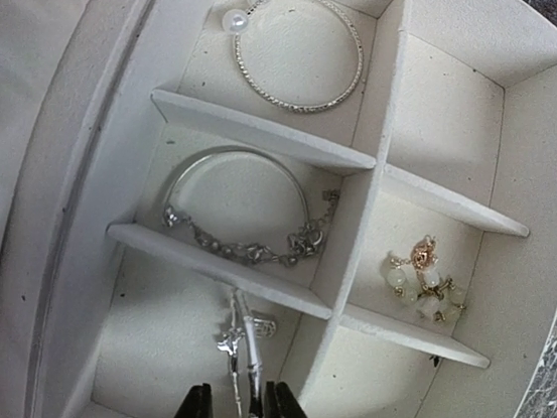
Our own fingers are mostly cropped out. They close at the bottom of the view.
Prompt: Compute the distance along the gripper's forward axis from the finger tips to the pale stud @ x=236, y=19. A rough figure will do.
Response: Something like 9 centimetres.

